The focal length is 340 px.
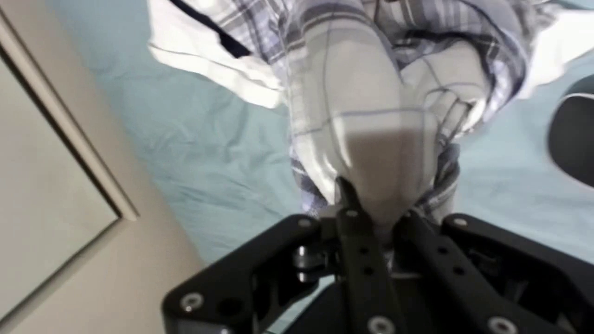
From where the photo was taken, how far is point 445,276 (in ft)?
0.29

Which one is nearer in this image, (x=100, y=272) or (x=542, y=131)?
(x=542, y=131)

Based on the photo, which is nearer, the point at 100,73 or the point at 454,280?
the point at 454,280

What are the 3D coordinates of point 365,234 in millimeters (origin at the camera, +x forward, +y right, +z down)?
(112, 22, 22)

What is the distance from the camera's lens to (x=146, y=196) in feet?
4.43

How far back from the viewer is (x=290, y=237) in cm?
11.1

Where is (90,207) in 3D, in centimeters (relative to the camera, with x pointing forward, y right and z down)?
(129.4, -79.1, 14.8)

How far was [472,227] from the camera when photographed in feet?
0.39

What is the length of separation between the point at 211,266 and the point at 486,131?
46.4cm

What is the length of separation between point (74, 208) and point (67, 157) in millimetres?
186

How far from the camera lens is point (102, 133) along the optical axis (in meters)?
1.20

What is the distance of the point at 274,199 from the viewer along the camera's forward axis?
78.6cm

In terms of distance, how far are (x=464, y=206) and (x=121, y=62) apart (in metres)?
0.73

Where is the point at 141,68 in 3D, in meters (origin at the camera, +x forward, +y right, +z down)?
(0.707, -0.327, -0.207)

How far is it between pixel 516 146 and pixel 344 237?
0.45 meters

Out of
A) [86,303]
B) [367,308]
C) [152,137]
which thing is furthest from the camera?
[86,303]

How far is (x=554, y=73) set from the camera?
14.97 inches

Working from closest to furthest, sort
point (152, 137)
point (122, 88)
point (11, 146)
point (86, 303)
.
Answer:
point (122, 88), point (152, 137), point (11, 146), point (86, 303)

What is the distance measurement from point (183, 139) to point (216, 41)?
1.156ft

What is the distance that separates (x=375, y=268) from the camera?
0.09 m

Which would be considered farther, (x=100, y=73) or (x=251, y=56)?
(x=100, y=73)

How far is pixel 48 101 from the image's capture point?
109.6 cm

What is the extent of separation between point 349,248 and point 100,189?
1451mm
